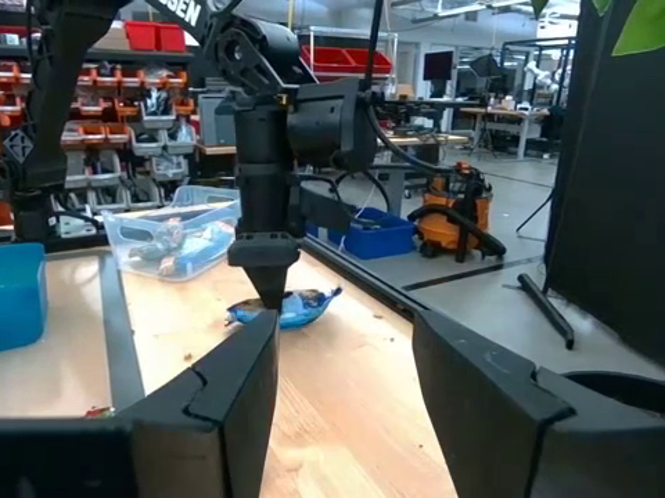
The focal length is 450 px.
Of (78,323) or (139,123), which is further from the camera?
(139,123)

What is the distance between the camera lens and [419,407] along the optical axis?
36.2cm

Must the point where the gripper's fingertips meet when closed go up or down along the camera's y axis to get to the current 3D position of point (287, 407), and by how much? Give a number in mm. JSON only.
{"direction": "down", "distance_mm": 107}

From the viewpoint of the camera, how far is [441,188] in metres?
2.940

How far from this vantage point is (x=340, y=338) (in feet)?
1.499

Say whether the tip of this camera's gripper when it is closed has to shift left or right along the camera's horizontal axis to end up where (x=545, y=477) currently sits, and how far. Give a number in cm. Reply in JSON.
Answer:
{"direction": "right", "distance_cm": 2.4}

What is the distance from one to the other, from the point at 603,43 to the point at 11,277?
98.92 inches

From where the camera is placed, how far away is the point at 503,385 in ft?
0.232

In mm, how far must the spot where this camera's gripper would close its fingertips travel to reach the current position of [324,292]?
398

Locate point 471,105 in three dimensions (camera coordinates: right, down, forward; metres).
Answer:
(1.446, -1.497, 4.794)

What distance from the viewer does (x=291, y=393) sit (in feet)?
1.217

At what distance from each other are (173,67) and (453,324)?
234.7cm

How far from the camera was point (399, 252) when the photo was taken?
3.021 m

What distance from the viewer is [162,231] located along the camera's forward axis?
0.580m

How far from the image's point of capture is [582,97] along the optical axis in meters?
2.309

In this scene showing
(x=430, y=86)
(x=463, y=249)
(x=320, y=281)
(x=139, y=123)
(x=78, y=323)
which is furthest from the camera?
(x=430, y=86)

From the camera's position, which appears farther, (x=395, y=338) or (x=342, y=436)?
(x=395, y=338)

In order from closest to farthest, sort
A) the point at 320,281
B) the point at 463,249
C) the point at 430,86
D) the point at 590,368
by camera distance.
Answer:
the point at 320,281 → the point at 590,368 → the point at 463,249 → the point at 430,86

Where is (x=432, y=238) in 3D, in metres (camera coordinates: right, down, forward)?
(0.641, -0.066, 2.943)

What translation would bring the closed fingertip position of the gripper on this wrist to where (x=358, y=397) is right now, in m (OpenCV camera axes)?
(0.017, 0.103, 0.260)

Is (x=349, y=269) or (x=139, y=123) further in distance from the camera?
(x=139, y=123)

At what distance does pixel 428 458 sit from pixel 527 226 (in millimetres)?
3648

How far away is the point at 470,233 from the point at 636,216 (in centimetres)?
101.1

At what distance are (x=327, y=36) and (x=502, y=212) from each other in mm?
2612

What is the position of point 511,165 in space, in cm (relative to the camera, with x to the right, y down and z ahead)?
(209.3, -98.2, 540.6)

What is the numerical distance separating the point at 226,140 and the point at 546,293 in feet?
6.306

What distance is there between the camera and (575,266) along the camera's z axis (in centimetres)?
235.1
